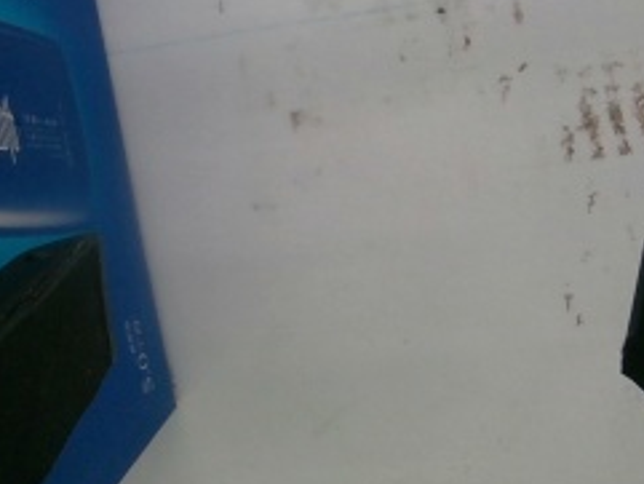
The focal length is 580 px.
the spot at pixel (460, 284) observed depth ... 0.260 m.
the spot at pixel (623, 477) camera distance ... 0.270 m.
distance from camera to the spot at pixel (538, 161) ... 0.251 m.
